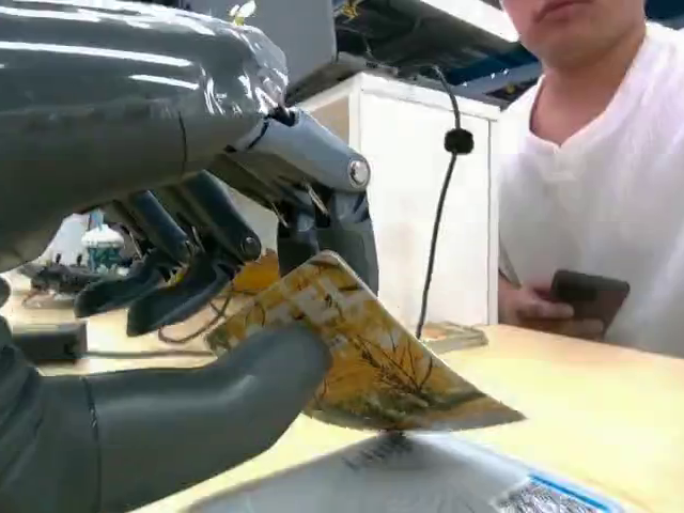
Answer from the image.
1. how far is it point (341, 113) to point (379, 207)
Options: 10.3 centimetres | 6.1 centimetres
10.3 centimetres
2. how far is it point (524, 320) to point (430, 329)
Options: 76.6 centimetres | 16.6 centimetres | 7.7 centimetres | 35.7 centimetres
16.6 centimetres
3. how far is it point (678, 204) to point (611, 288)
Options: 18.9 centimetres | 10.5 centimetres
10.5 centimetres
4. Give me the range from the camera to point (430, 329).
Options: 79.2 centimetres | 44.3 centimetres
44.3 centimetres
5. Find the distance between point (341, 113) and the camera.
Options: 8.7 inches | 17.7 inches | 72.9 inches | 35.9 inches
17.7 inches
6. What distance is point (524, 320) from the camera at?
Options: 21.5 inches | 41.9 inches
21.5 inches
